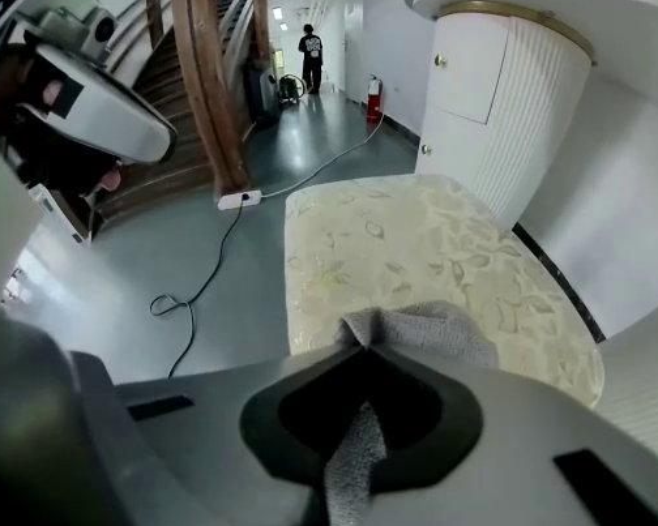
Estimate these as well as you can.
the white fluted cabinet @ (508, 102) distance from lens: 0.199 m.
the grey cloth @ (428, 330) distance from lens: 0.109 m.
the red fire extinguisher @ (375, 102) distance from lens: 1.590 m.
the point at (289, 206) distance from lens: 0.222 m.
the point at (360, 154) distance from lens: 1.239 m.
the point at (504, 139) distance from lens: 0.253 m.
